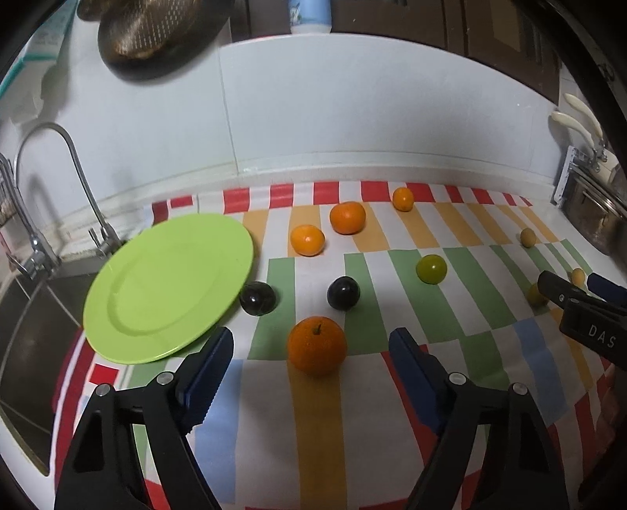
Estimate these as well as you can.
**Question:** Ignore everything else; how wide is the stemmed orange? Tell me briefly.
**Answer:** Around 4 centimetres, I'd say.

